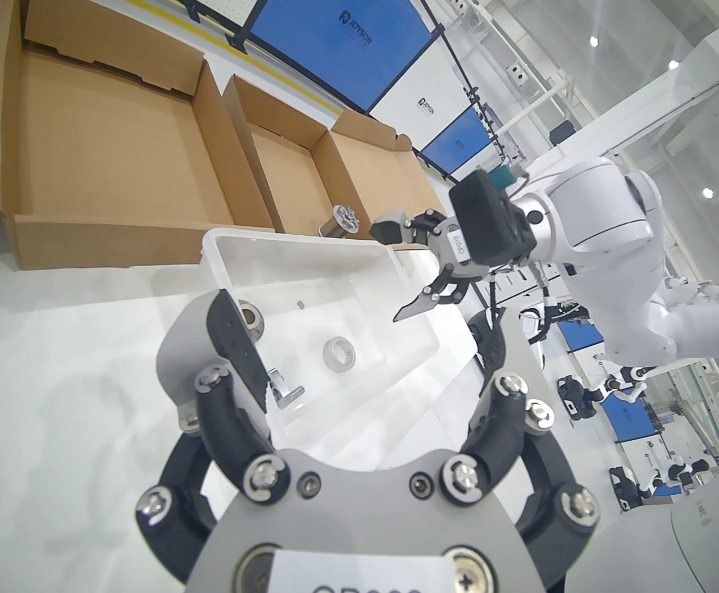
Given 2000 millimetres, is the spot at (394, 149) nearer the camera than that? Yes.
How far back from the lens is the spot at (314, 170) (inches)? 23 inches.
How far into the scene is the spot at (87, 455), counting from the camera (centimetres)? 19 centimetres.
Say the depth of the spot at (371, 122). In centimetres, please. 61 centimetres.
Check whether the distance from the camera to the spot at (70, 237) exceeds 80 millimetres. Yes.
